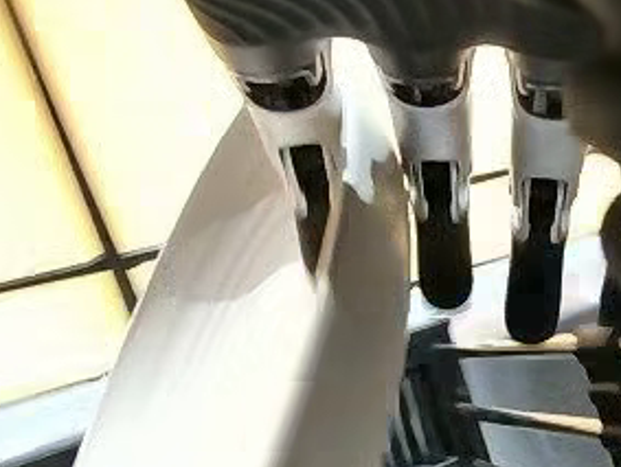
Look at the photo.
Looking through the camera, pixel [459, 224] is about 13.1 cm away.
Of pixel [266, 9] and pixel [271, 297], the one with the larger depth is pixel [271, 297].
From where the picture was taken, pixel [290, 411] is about 9.9 cm away.
